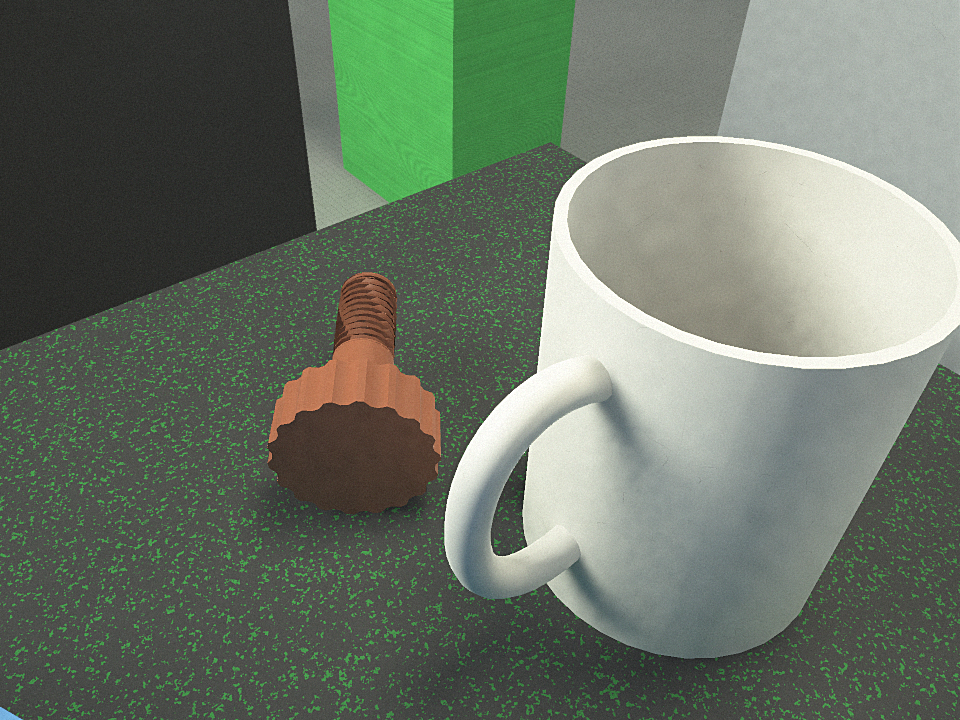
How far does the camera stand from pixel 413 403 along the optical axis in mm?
219

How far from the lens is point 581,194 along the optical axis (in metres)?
0.19

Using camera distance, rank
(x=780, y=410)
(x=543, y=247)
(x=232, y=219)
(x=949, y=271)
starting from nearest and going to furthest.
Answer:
(x=780, y=410) → (x=949, y=271) → (x=543, y=247) → (x=232, y=219)

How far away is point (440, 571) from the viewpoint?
22.8 cm

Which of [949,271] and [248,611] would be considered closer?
[949,271]

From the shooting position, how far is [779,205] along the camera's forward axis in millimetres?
210

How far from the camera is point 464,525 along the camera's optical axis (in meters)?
0.16

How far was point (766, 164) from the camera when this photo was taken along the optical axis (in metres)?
0.20

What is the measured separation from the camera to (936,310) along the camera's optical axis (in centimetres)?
17.1

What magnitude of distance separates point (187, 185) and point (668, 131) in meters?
1.73

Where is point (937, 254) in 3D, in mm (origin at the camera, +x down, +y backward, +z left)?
(-23, -175, -99)

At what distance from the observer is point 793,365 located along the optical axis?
14.2 centimetres

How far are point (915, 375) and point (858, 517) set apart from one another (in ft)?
0.36

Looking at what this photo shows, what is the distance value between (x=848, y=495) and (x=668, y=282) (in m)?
0.08

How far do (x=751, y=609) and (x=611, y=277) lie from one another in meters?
0.09

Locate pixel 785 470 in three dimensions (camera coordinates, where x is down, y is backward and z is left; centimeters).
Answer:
(2.2, -16.0, -6.0)

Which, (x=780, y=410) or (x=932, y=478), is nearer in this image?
(x=780, y=410)
